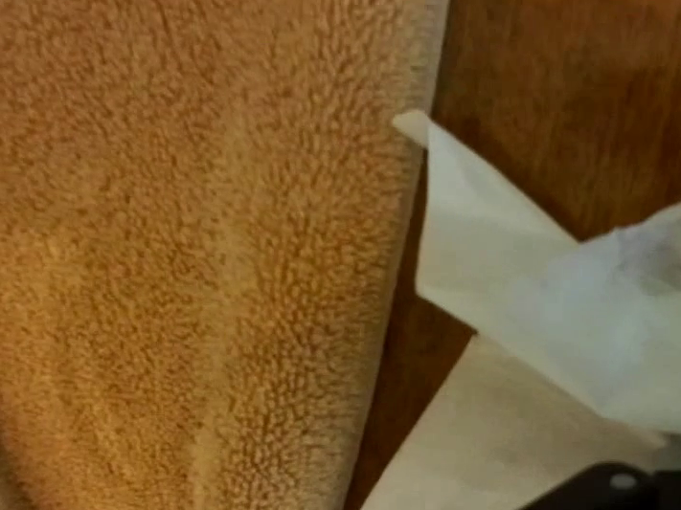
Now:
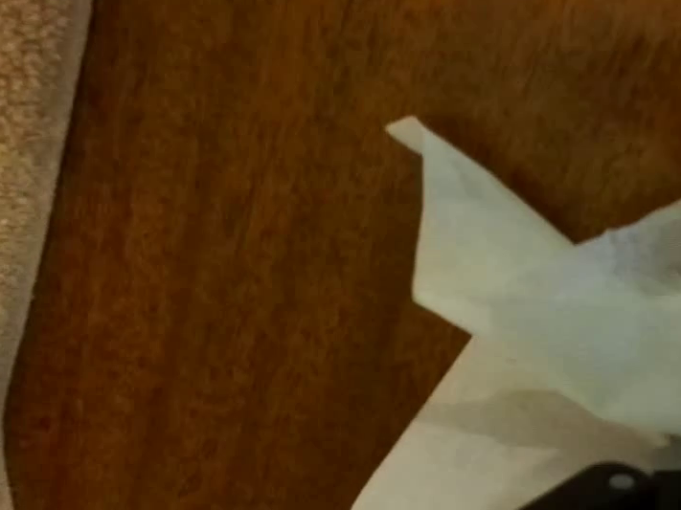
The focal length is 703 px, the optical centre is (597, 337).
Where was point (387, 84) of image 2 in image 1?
hidden
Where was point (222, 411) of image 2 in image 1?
out of view
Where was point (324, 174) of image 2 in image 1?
hidden
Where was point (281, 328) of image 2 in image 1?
out of view
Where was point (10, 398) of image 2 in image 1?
out of view
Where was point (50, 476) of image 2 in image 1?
out of view
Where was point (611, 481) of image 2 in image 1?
on the gripper
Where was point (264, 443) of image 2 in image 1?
out of view
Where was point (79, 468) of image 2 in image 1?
out of view
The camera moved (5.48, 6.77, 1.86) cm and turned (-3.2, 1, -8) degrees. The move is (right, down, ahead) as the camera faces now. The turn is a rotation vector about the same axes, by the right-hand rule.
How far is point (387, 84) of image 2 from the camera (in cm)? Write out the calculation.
Match in image 1: hidden, so can't triangulate
Depth by eye ≈ 15.9 cm
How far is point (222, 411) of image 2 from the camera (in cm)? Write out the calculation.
Match in image 1: out of view, so can't triangulate
Depth by eye ≈ 19.5 cm
